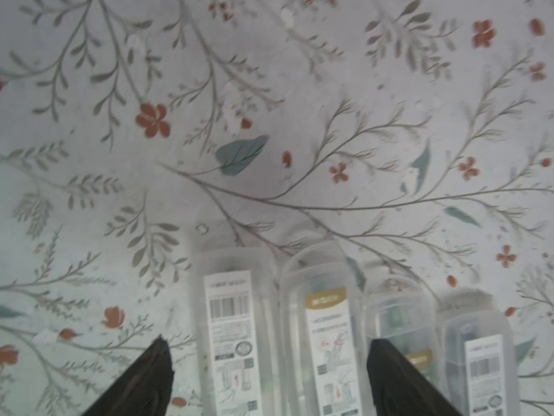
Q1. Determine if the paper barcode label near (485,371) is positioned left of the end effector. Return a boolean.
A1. False

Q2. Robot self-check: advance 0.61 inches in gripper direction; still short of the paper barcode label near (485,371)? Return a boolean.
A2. True

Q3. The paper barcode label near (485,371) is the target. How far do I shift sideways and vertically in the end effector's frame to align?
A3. Right: 4.9 inches / down: 2.7 inches

